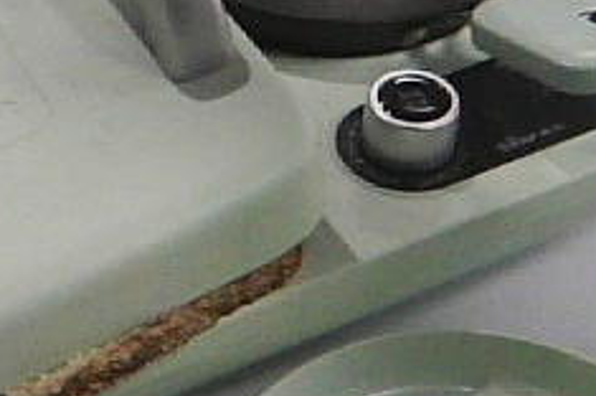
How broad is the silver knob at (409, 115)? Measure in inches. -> 1.3 in
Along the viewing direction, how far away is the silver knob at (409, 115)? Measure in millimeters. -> 431 mm
